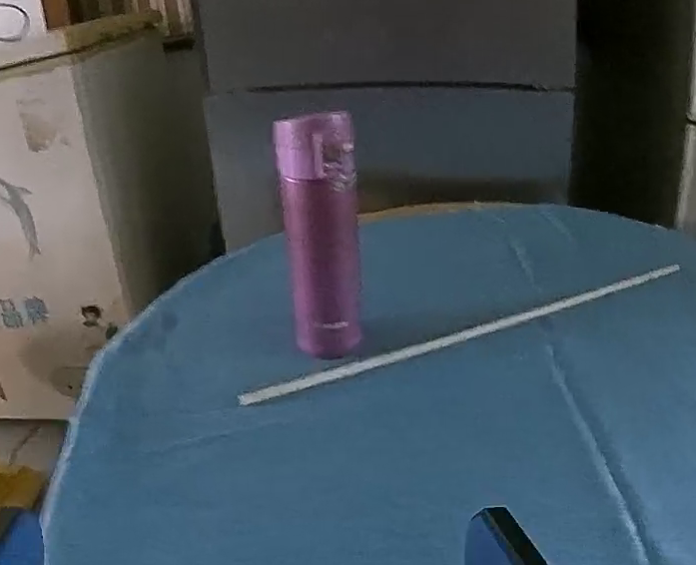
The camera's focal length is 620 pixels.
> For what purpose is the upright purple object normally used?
Carrying and storing drinks
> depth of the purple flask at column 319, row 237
498mm
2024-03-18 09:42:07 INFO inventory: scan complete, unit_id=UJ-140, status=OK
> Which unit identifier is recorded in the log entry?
The recorded unit identifier is UJ-140.
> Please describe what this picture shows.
A purple flask stands beside a long, thin white rod on a rounded surface covered in blue cloth, with a grey piece of furniture and a pale box-like object behind it.
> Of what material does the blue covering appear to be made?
Fabric
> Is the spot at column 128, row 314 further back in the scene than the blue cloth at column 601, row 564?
yes
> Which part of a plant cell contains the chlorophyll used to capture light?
Chlorophyll is contained in the chloroplasts.
